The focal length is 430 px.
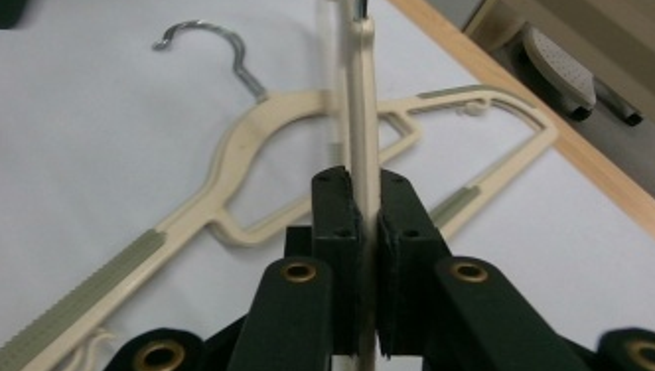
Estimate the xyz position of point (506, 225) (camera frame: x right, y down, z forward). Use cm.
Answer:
(11.4, 2.6, 27.5)

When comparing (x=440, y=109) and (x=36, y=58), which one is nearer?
(x=36, y=58)

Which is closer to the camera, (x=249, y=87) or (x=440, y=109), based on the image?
(x=249, y=87)

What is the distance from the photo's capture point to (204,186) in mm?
211

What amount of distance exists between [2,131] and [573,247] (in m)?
0.33

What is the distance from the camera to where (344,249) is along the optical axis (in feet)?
0.26

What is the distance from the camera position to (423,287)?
0.08 m

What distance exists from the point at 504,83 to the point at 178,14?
30.4cm

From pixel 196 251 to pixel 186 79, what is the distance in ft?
0.37

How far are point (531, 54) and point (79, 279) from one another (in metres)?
1.88

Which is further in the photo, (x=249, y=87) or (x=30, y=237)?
(x=249, y=87)

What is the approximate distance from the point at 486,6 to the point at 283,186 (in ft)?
4.37

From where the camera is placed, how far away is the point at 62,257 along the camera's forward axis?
0.560ft

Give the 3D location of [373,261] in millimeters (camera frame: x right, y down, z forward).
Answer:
(10, 16, 89)

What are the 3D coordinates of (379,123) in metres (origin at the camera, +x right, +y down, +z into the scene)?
(0.035, -0.042, 0.289)

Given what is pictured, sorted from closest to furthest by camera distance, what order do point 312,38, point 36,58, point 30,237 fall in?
1. point 30,237
2. point 36,58
3. point 312,38

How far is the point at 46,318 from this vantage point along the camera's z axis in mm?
156

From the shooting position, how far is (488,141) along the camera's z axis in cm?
32.3

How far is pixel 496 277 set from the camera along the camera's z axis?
7.2 centimetres

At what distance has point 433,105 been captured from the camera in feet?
1.03

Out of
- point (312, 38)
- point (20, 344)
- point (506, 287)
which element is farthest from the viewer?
point (312, 38)

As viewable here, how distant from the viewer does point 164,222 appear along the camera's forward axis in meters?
0.19
